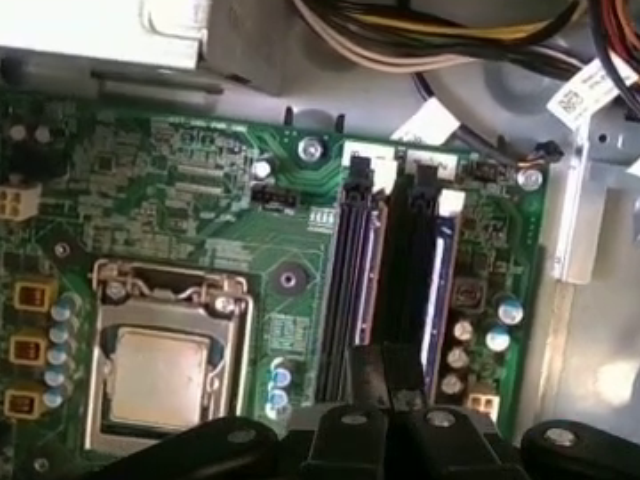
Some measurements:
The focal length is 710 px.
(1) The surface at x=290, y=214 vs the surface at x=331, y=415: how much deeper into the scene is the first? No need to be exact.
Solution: 10 cm
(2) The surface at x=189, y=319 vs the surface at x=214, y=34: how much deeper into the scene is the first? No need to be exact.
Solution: 14 cm
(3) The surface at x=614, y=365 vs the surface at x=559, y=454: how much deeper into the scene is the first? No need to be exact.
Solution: 15 cm
